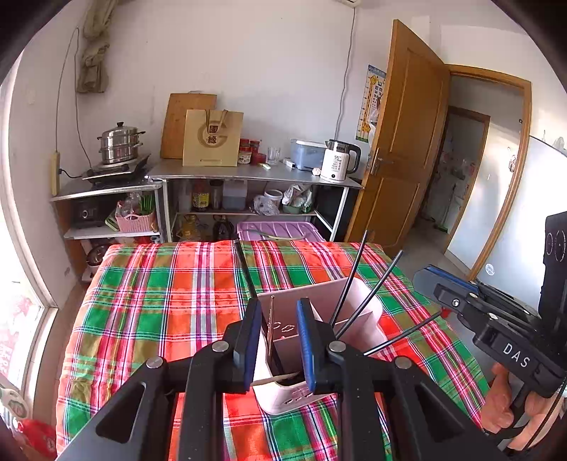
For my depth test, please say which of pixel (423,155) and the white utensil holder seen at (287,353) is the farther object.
pixel (423,155)

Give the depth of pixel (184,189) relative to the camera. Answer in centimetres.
121.0 centimeters

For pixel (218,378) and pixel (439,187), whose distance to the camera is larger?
pixel (439,187)

